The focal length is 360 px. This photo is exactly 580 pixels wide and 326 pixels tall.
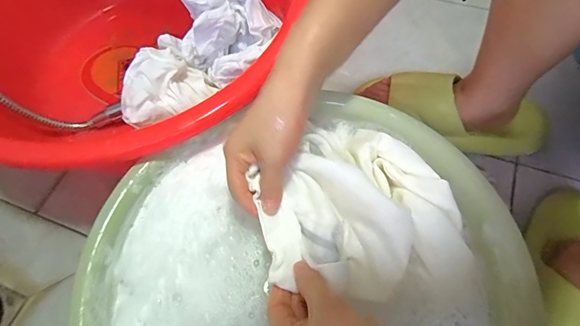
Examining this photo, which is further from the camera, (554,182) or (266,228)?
(554,182)

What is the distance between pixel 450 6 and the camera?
2.129 feet

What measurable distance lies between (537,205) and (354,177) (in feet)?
0.925

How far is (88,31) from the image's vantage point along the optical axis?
641mm

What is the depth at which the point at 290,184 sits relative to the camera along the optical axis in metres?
0.342

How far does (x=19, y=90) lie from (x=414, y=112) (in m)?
0.597

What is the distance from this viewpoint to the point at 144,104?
0.410 metres

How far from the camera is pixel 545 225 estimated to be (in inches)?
17.44

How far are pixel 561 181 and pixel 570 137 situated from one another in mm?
83

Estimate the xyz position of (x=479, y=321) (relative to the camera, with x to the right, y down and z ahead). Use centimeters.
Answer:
(16.6, 13.9, 31.9)

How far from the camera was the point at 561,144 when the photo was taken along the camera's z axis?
51.2 cm

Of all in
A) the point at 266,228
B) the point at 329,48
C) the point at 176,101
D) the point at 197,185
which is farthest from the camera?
the point at 176,101

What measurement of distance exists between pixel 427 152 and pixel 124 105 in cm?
32.6

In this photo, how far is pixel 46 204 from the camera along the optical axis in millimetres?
499

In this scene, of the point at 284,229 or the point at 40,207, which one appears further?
the point at 40,207

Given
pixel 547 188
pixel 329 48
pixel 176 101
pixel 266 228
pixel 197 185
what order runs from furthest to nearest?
pixel 547 188 > pixel 176 101 > pixel 197 185 > pixel 266 228 > pixel 329 48

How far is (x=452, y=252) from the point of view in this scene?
1.121ft

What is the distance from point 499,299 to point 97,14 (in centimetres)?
72.1

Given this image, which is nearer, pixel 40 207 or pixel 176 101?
pixel 176 101

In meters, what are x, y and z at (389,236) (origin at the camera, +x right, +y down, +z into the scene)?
(0.091, 0.067, 0.336)

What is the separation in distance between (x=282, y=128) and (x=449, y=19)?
0.515 meters

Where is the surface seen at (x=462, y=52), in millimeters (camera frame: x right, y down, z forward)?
(278, -179, 589)

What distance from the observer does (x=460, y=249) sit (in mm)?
340
